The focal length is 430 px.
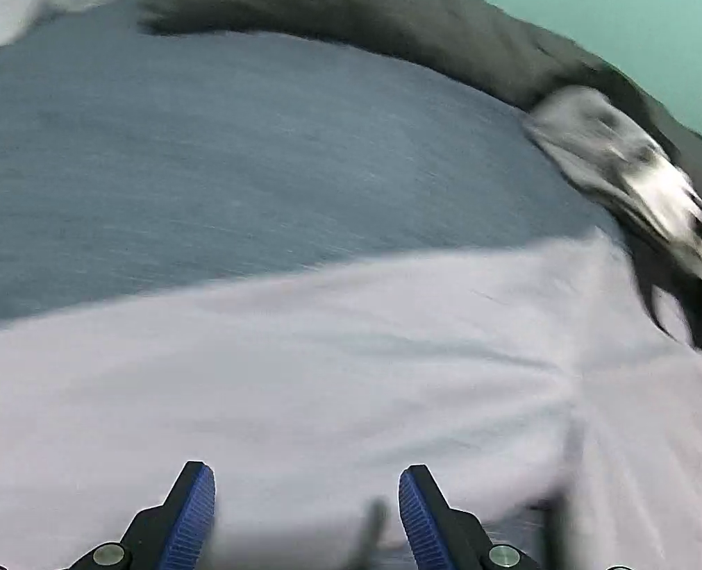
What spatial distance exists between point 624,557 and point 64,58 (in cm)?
67.1

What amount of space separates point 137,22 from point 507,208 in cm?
58.3

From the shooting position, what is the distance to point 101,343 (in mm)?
168

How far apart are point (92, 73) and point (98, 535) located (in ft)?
1.47

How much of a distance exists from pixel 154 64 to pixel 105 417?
0.42 m

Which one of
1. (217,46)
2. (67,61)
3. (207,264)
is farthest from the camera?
(217,46)

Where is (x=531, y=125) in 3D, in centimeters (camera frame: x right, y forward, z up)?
(28.2, 59.1, 25.6)

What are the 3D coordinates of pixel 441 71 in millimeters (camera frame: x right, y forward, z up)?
(151, 616, 346)

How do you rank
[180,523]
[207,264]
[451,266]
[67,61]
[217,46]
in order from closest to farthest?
[180,523] < [207,264] < [451,266] < [67,61] < [217,46]

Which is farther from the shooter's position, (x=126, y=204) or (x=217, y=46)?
(x=217, y=46)

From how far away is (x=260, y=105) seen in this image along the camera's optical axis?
1.248 ft

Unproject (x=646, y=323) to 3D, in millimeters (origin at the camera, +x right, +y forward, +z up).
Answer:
(277, 327, -23)

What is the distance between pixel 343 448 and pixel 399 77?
0.53 meters

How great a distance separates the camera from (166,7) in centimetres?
46.0

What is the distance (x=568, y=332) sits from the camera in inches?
10.08

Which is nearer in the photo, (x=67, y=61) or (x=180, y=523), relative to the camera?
(x=180, y=523)

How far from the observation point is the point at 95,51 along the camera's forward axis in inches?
15.91

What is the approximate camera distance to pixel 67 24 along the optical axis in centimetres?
46.7

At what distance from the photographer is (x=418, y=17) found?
0.56 meters

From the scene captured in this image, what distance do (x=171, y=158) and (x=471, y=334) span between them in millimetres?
236

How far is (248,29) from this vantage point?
537 millimetres

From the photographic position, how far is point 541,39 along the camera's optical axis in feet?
2.15
